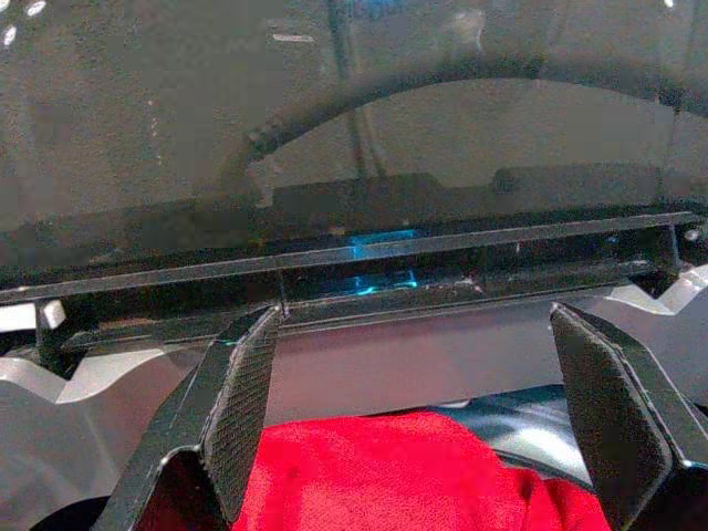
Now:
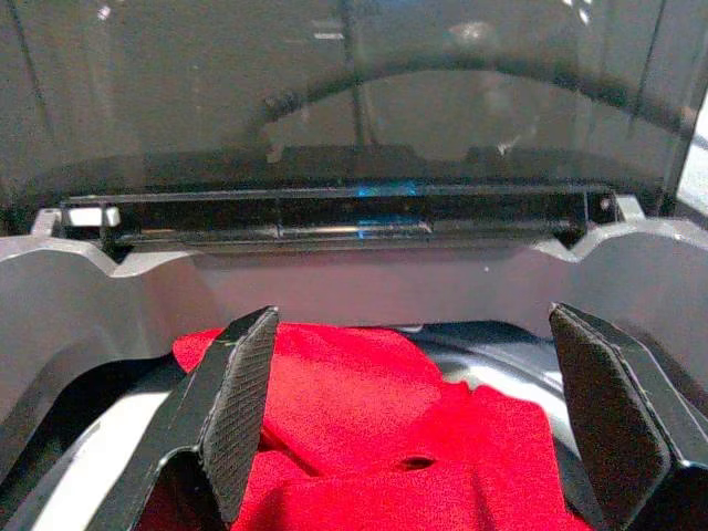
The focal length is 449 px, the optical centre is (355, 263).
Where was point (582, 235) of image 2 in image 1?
[673, 280]
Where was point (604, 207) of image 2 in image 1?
[692, 240]
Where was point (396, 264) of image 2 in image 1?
[437, 334]
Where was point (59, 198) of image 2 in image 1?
out of view
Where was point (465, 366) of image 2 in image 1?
[512, 429]
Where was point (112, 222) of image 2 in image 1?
[52, 322]
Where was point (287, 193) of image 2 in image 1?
[289, 257]
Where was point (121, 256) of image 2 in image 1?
[69, 366]
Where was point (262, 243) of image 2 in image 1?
hidden
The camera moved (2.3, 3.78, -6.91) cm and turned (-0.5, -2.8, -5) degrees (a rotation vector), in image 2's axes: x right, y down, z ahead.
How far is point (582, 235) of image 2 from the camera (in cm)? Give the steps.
In image 1: (673, 280)
Lens distortion: small
Without the rotation = (673, 280) rotated by (0.5, 2.8, 5) degrees = (704, 306)
Disparity in x = 704 − 582 = 122 px
Pixels from centre = 704 − 355 = 349 px
Depth = (focal length × move right − pixels from centre × move ahead) / disparity = (449 × 2.3 − 349 × (-6.91)) / 122 = (1032.7 − (-2411.59)) / 122 = 3444.29 / 122 = 28.2 cm
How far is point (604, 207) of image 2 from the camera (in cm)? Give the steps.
In image 1: (692, 240)
Lens distortion: small
Without the rotation = (692, 240) rotated by (0.5, 2.8, 5) degrees = (729, 267)
Disparity in x = 729 − 604 = 125 px
Pixels from centre = 729 − 355 = 374 px
Depth = (focal length × move right − pixels from centre × move ahead) / disparity = (449 × 2.3 − 374 × (-6.91)) / 125 = (1032.7 − (-2584.34)) / 125 = 3617.04 / 125 = 28.9 cm
